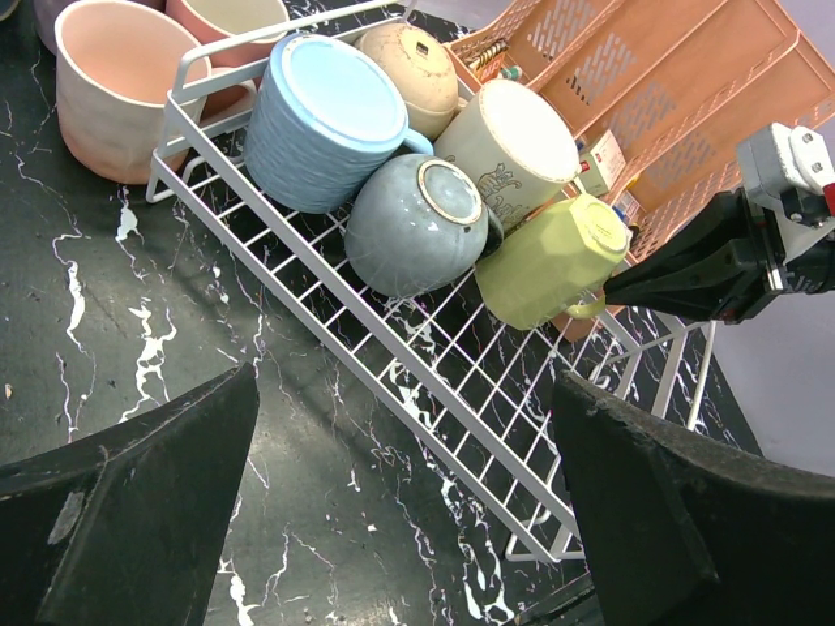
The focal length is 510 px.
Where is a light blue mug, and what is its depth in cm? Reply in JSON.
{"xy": [329, 120], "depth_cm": 31.8}
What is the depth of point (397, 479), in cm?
38.7
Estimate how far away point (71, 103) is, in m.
0.31
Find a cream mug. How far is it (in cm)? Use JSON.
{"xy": [120, 48], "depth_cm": 34.2}
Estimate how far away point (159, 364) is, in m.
0.33
